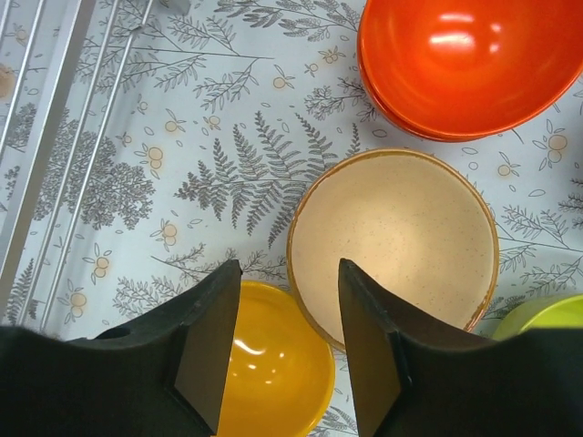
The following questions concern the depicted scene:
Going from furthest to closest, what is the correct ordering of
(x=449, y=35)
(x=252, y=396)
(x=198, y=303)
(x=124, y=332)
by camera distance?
(x=252, y=396)
(x=449, y=35)
(x=198, y=303)
(x=124, y=332)

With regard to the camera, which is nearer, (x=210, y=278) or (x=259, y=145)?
(x=210, y=278)

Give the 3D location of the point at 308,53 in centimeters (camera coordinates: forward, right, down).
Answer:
(26.2, 1.2, -12.4)

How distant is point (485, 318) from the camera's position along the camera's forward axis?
265 mm

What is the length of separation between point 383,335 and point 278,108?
0.22 m

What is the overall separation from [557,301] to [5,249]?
313 mm

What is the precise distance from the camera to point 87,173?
0.906 feet

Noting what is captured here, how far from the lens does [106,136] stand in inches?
10.79

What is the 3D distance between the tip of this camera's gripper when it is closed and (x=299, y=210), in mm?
62

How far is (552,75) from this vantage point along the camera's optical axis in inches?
7.04

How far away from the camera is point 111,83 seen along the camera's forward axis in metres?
0.27

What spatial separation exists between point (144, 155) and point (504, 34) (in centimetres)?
24.9

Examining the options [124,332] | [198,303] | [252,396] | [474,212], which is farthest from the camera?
[252,396]

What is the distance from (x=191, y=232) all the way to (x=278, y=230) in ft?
0.22

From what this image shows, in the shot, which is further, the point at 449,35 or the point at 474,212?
the point at 449,35

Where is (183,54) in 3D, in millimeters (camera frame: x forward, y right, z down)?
(267, -81, -127)

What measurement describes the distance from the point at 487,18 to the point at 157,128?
0.752ft

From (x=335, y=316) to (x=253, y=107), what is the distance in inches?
6.31

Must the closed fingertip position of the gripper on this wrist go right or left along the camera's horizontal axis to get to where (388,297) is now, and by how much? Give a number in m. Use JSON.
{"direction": "right", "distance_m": 0.029}

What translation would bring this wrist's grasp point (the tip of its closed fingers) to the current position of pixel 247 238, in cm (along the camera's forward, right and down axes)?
(12.3, -3.2, -0.7)

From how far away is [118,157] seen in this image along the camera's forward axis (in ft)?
0.90

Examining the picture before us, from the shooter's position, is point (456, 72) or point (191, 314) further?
point (456, 72)

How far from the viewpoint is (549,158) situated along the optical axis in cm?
25.6

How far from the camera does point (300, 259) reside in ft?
0.70

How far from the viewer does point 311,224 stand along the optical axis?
0.704 feet

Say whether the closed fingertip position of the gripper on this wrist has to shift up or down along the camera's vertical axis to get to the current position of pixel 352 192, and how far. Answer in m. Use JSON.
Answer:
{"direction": "up", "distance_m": 0.037}

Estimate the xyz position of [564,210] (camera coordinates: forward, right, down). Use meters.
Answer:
(0.257, 0.198, -0.009)
